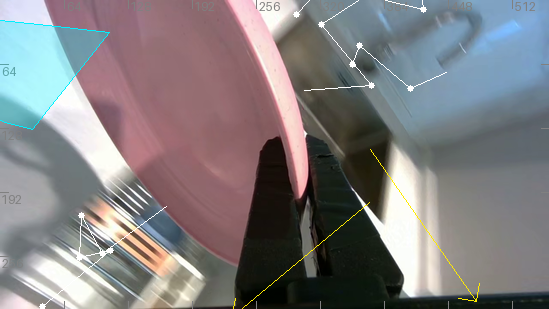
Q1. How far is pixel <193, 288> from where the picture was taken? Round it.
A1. The distance from the camera to pixel <193, 288> is 0.56 m.

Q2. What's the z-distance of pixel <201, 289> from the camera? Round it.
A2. From the lens, pixel <201, 289> is about 0.56 m away.

